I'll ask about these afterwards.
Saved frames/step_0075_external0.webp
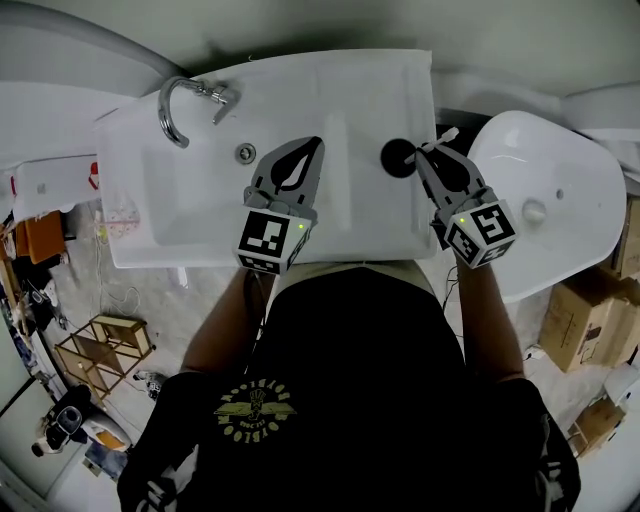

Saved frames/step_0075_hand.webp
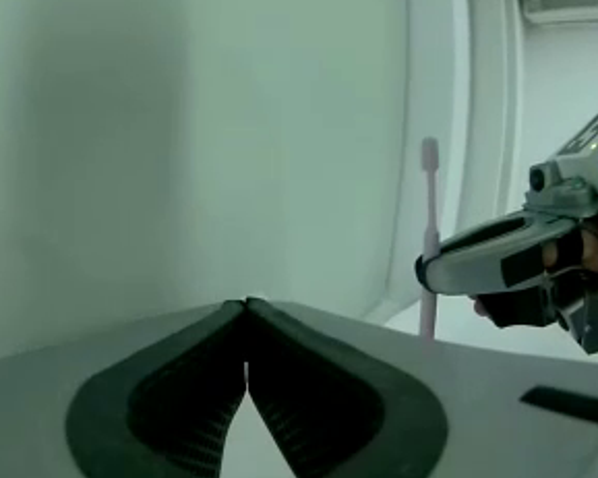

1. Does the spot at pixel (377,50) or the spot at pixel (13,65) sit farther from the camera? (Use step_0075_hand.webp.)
The spot at pixel (377,50).
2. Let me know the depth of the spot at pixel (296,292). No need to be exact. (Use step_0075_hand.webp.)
Approx. 80 centimetres.
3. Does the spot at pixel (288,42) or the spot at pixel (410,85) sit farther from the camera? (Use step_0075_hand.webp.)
The spot at pixel (410,85).
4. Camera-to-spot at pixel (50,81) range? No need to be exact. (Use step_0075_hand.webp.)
Approx. 27 centimetres.
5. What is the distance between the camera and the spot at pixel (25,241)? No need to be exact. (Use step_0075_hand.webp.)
Approx. 32 centimetres.
